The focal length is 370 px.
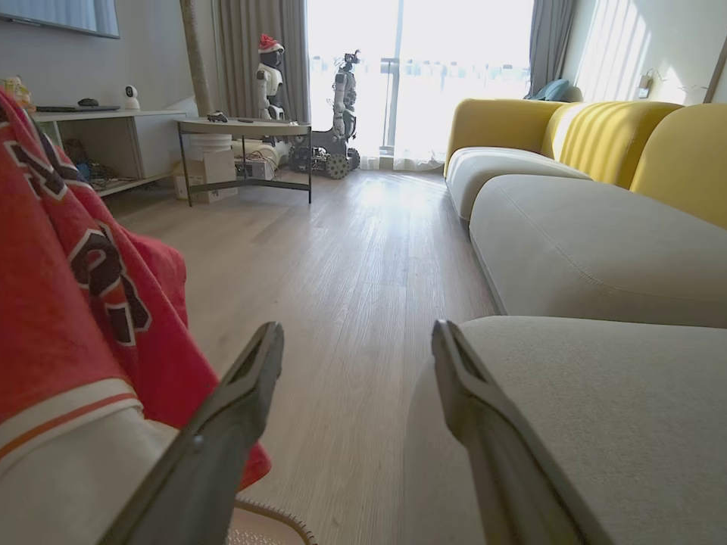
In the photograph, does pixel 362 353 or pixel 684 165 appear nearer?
pixel 362 353

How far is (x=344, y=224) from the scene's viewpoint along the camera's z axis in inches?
82.47

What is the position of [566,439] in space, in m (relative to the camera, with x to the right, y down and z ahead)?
(0.168, 0.139, 0.316)

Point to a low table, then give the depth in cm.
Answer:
(245, 129), 204.7 cm

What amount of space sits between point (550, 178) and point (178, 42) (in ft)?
9.48

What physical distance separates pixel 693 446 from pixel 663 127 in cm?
155.8

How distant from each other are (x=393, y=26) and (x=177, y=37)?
75.33 inches

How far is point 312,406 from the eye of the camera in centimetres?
82.7

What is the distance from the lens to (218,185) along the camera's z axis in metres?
2.36

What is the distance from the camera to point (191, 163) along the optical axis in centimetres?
223.3

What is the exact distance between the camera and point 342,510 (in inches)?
24.29

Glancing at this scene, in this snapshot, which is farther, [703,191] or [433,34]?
[433,34]

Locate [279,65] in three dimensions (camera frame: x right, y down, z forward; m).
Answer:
(-0.745, -1.838, 3.312)

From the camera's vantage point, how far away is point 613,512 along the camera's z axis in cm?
26.0

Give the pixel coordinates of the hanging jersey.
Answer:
(6,303)

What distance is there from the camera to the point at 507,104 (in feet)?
8.75

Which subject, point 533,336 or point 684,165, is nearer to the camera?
point 533,336

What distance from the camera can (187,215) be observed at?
2.12m

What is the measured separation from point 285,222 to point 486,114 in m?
1.71
